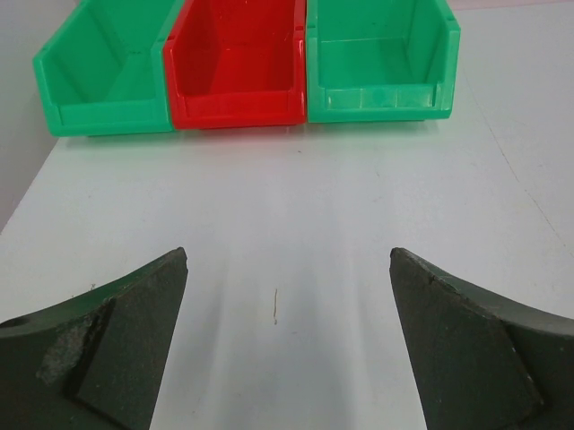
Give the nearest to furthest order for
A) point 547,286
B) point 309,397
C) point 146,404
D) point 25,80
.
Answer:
point 146,404 < point 309,397 < point 547,286 < point 25,80

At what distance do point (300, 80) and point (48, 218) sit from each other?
242mm

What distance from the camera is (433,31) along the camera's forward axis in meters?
0.31

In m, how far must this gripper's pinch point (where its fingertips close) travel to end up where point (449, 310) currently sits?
0.07

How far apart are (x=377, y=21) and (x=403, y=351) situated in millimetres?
354

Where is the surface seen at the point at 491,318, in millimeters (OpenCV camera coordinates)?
(45, 23, 78)

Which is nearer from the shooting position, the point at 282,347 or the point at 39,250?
the point at 282,347

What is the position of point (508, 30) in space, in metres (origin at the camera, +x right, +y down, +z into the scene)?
(0.255, -0.218, 0.404)

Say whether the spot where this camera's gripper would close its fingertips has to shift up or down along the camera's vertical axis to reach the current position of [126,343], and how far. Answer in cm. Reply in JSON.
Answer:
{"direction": "down", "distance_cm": 1.7}

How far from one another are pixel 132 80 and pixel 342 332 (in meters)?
0.36

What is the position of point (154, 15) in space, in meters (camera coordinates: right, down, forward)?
(-0.151, -0.226, 0.387)

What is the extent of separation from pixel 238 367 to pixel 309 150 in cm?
18.9

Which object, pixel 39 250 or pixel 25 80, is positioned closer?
pixel 39 250

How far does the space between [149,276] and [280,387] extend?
129 mm

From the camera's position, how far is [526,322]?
7.4 cm

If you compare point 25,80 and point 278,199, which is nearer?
point 278,199

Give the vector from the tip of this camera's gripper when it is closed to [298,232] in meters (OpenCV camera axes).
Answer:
(0.008, -0.007, 0.117)

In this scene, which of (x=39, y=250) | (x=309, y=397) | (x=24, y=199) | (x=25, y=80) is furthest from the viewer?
(x=25, y=80)

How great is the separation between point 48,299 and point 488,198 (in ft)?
1.10

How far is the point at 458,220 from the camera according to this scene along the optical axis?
10.26 inches

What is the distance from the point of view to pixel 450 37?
278mm

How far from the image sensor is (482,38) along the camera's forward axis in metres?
0.40

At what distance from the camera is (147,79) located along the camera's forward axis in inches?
15.77

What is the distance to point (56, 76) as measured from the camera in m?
0.32

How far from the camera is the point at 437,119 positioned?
1.068 feet

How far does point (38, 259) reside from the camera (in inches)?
10.70

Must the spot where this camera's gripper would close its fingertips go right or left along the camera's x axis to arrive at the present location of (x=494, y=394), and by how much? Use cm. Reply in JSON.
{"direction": "right", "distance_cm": 4.6}
